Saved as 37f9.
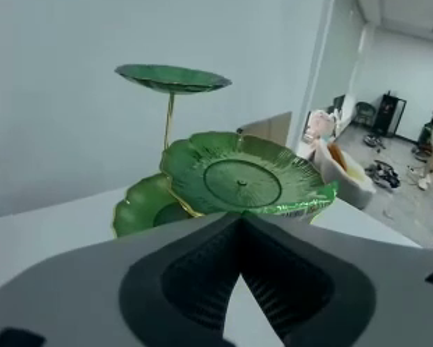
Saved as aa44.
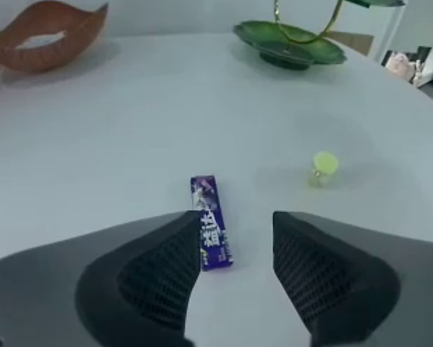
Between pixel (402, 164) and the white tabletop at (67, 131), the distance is 0.42 metres.
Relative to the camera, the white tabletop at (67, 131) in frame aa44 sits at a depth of 0.22 metres.
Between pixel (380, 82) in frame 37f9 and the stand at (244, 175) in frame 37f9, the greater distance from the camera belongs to pixel (380, 82) in frame 37f9.
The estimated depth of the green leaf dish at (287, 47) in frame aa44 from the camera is 0.39 metres.
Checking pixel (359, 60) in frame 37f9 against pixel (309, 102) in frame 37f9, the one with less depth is pixel (309, 102) in frame 37f9.
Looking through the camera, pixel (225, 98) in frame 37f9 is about 0.79 metres away.
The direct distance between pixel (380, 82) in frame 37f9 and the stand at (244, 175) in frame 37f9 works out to 5.49 metres.
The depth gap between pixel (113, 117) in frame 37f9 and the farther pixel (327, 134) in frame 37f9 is 2.10 metres.
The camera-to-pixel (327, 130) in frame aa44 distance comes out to 0.26 metres.
